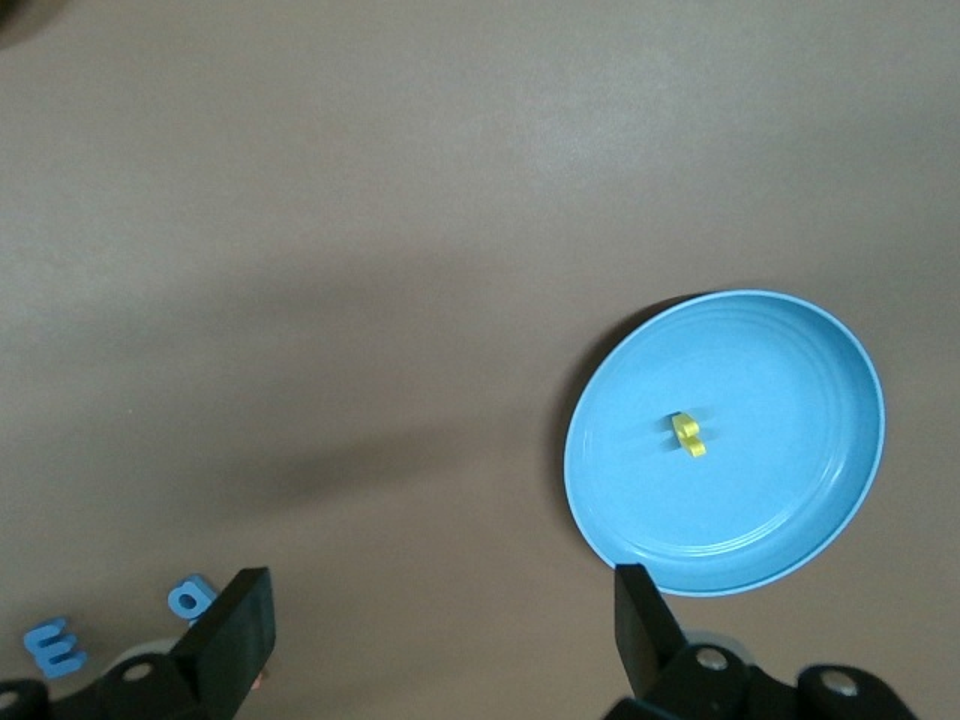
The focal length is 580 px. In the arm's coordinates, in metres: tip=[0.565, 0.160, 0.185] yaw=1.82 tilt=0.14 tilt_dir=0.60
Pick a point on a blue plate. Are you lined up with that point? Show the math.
Blue plate: at (777, 383)
Spot straight below the gripper: (445, 384)
Offset right in the picture ≈ 0.205 m
Offset up in the picture ≈ -0.006 m
Picture right, in the arm's axes = (cos(yaw), sin(yaw)) = (cos(1.82), sin(1.82)) = (-0.247, 0.969)
Picture up, in the arm's axes = (-sin(yaw), cos(yaw)) = (-0.969, -0.247)
Move = offset right × picture right + offset up × picture up = 0.205 × (-0.247, 0.969) + (-0.006) × (-0.969, -0.247) = (-0.045, 0.200) m
Goal = tip + move = (0.565, 0.160) + (-0.045, 0.200) = (0.520, 0.360) m
Length of the move = √((-0.045)² + 0.200²) = 0.205 m
Lined up (within 0.02 m)? 0.205 ≥ 0.02, so no
